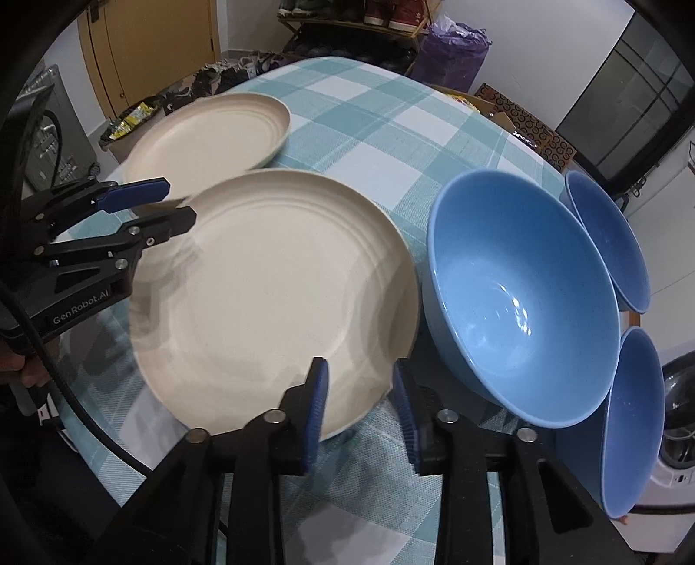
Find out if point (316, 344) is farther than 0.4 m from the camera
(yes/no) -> no
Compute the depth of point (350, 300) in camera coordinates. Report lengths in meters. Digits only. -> 0.180
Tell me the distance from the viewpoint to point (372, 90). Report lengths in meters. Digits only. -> 0.313
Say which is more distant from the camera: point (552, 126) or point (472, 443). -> point (552, 126)
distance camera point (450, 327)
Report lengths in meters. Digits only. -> 0.101
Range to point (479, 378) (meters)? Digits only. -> 0.094
